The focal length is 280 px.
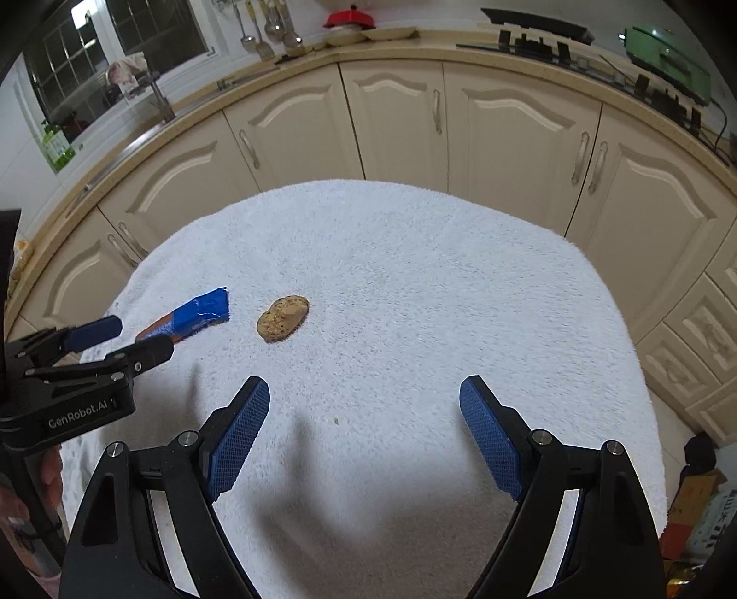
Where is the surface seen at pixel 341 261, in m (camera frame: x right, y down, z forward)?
(-0.014, -0.030, 0.203)

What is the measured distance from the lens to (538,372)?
0.129 metres

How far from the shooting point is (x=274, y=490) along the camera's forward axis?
0.124m

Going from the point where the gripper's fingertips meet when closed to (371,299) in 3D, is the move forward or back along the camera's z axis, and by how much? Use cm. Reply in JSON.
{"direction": "forward", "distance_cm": 5.1}

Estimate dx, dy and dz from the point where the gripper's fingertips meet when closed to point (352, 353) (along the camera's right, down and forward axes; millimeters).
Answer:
(-7, -7, 33)

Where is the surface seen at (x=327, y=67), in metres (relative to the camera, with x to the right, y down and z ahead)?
(-0.109, -0.752, 0.677)

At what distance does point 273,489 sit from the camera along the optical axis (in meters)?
0.124

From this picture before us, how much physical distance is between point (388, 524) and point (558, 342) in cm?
13.3

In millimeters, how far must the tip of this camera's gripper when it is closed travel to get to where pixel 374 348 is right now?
35

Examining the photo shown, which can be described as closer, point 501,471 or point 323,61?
point 501,471

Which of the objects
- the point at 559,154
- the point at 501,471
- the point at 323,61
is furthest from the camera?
the point at 323,61

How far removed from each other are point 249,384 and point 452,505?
0.359 ft

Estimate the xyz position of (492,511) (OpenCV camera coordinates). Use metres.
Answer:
(0.063, 0.101, 0.099)

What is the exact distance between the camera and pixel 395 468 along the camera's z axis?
0.122 metres

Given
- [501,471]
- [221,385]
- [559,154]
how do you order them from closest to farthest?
[501,471] → [221,385] → [559,154]

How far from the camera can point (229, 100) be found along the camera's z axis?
0.556 m

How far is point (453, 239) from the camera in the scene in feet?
0.642

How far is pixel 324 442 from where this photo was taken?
136 mm

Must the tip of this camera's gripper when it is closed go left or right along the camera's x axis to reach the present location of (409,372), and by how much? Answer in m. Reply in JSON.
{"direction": "right", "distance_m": 0.025}

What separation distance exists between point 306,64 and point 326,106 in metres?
0.173

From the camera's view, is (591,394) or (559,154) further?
(559,154)

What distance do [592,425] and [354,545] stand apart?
5.38 inches

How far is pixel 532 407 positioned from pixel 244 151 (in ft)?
2.809

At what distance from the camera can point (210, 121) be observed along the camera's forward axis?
1.836 ft

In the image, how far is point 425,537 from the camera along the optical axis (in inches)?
3.88

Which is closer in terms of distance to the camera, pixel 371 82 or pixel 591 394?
pixel 591 394

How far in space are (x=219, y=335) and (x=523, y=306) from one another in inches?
8.07
